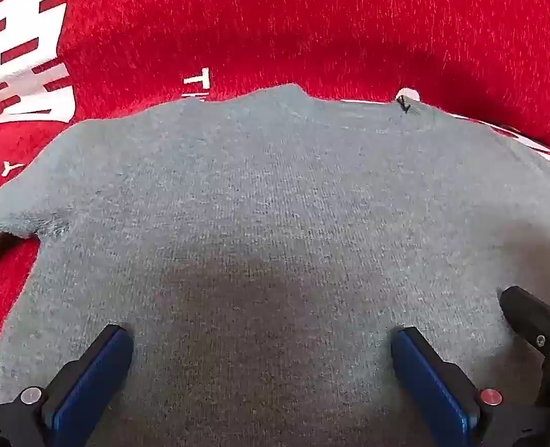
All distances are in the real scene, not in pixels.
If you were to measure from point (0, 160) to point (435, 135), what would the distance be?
451mm

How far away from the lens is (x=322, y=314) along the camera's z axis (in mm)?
118

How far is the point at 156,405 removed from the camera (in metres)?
0.089

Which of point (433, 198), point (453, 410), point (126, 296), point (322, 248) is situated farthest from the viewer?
point (433, 198)

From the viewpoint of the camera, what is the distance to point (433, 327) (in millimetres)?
114

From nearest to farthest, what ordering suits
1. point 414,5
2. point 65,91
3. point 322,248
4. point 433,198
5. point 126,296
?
point 126,296 → point 322,248 → point 433,198 → point 414,5 → point 65,91

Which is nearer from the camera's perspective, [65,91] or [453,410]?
[453,410]

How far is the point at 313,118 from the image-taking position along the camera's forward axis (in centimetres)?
25.5

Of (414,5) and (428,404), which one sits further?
(414,5)

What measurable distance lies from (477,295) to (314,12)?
0.300 metres

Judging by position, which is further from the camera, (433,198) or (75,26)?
(75,26)

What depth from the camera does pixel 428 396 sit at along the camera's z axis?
0.076 metres

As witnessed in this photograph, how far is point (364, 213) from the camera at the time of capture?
0.539ft

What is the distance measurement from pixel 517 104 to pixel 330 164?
33.0 cm

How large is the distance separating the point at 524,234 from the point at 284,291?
0.541 ft

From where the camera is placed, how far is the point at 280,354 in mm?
106

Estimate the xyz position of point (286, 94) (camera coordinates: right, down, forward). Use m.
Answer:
(0.012, -0.119, 0.274)

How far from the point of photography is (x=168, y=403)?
0.090 m

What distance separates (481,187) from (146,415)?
9.55 inches

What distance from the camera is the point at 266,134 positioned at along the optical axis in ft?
0.744

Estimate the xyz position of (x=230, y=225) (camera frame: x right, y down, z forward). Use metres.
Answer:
(-0.022, 0.001, 0.152)

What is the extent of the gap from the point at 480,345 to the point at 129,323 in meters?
0.145

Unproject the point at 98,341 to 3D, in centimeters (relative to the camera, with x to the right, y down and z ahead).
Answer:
(-5.9, 3.9, 8.8)
